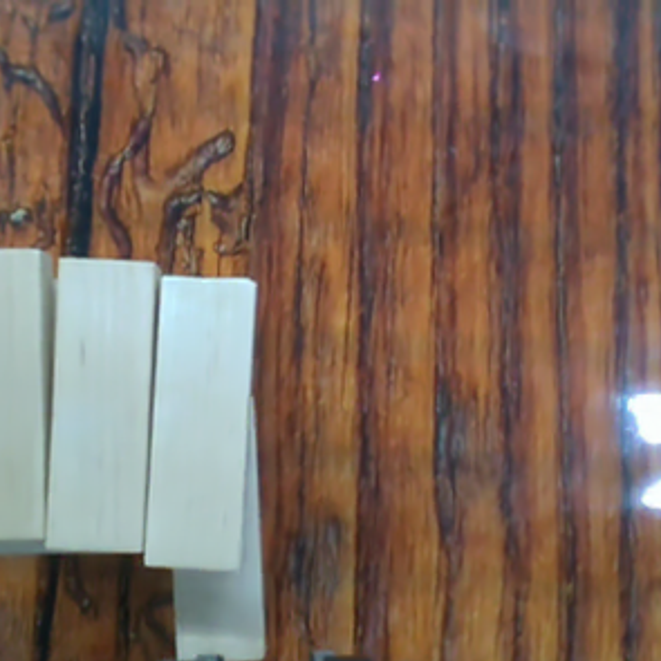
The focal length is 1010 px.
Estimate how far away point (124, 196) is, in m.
0.348
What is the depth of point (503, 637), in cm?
34.5
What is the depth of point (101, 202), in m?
0.348
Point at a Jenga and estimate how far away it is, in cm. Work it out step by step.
Position in the image: (99, 404)
Opposite edges: (94, 551), (108, 260)
Size in the image = sqrt((108 - 94)**2 + (551 - 260)**2) = 291 px
Physical size ~ 7.4 cm
Depth = focal length * physical size / size in the image = 1010 * 7.4 / 291 = 25.7 cm
